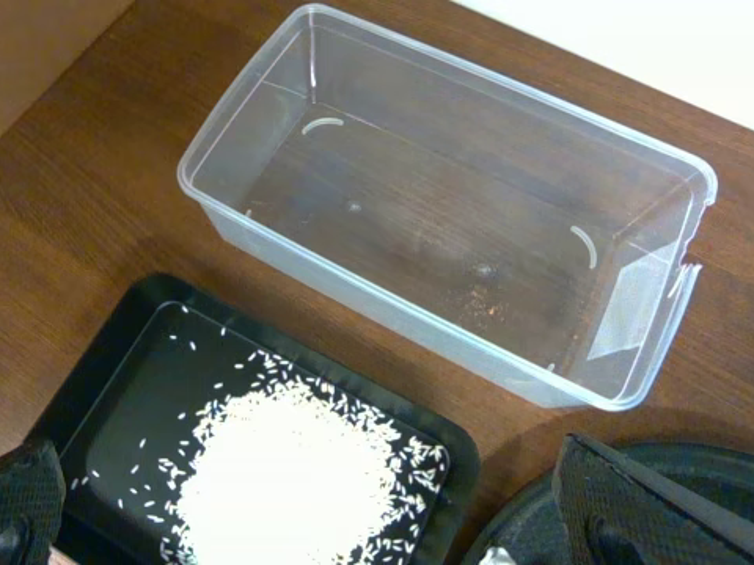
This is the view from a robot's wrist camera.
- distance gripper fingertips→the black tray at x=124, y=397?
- 32.4 cm
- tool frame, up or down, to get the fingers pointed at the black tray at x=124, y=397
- down
